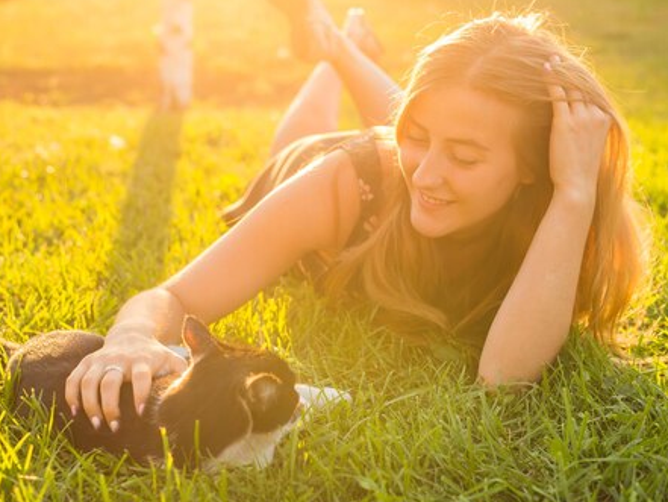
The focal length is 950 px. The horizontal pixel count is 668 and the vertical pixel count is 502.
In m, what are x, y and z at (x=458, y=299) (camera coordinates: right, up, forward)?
(0.41, -0.16, 3.17)

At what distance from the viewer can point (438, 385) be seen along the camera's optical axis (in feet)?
9.25

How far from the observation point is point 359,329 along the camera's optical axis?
127 inches

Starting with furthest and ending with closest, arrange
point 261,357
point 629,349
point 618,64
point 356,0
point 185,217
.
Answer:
point 356,0, point 618,64, point 185,217, point 629,349, point 261,357

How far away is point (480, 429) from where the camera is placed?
98.6 inches

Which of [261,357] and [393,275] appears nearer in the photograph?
[261,357]

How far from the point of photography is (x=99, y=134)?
19.7 feet

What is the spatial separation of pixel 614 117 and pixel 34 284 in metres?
2.13

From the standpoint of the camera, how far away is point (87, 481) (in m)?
2.40

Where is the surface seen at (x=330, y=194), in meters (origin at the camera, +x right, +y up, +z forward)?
(-0.01, 0.18, 3.07)

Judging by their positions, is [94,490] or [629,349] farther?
[629,349]

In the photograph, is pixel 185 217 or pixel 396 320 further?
pixel 185 217

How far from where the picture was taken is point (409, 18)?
474 inches

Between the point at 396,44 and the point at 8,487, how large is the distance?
8245 millimetres

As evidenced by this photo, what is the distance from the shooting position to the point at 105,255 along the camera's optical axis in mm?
3882

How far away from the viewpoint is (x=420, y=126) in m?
2.78

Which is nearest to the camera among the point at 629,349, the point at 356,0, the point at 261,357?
the point at 261,357

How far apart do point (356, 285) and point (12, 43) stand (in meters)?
7.82

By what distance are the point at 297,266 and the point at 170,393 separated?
142cm

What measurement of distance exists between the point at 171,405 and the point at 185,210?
2366 millimetres

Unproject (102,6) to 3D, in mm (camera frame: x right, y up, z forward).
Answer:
(-3215, 3382, 13090)

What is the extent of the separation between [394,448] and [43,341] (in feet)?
3.34

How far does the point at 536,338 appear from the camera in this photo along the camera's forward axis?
276cm
